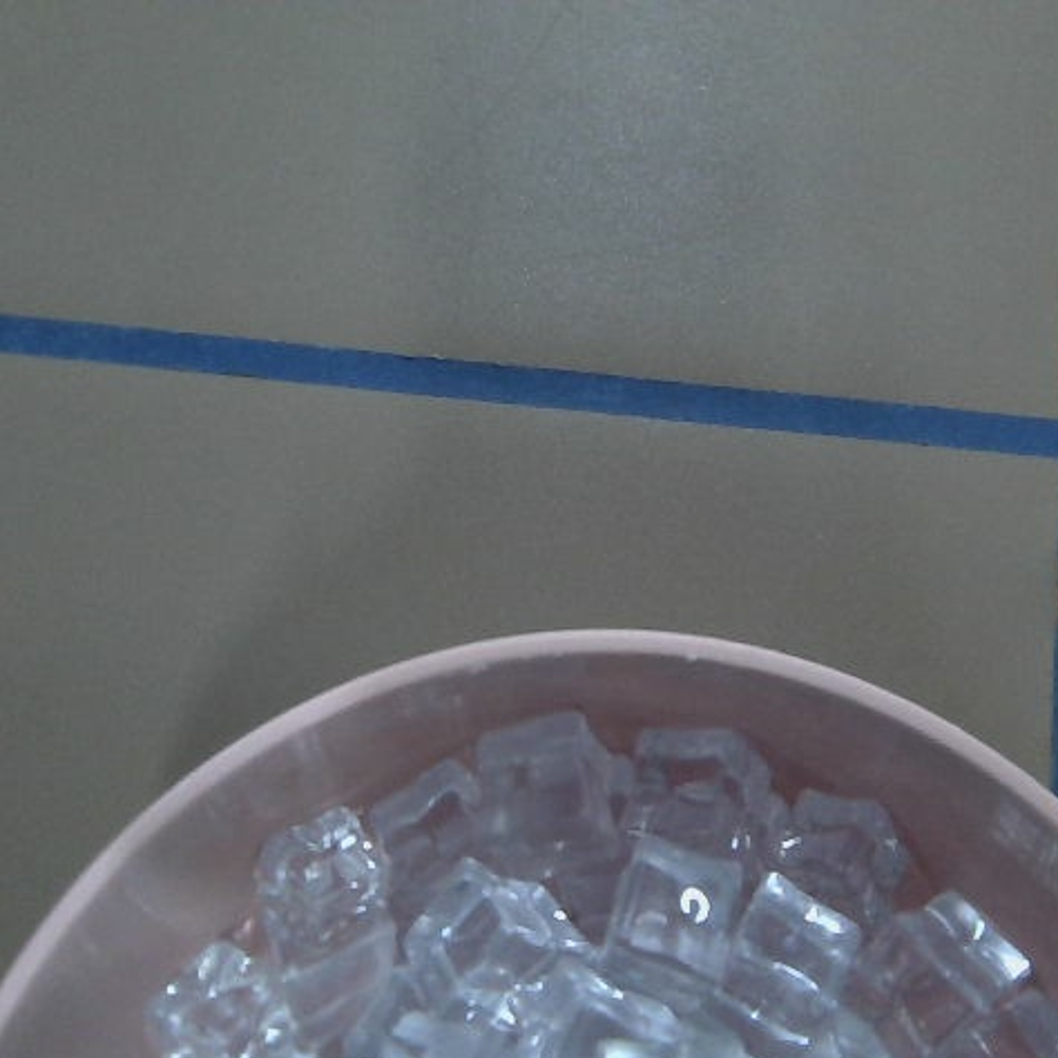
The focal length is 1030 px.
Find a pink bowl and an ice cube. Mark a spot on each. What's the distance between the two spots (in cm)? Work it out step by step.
Pink bowl: pixel (989, 835), depth ≈ 17.1 cm
Ice cube: pixel (543, 771), depth ≈ 20.0 cm
Offset across the image ≈ 7.5 cm
Depth offset = 20.0 - 17.1 = 2.9 cm
Distance = sqrt(offset across the image^2 + depth offset^2) = sqrt(7.5^2 + 2.9^2) = 8.0 cm
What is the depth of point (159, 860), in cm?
15.9
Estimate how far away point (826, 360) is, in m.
0.262
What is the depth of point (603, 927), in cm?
19.2
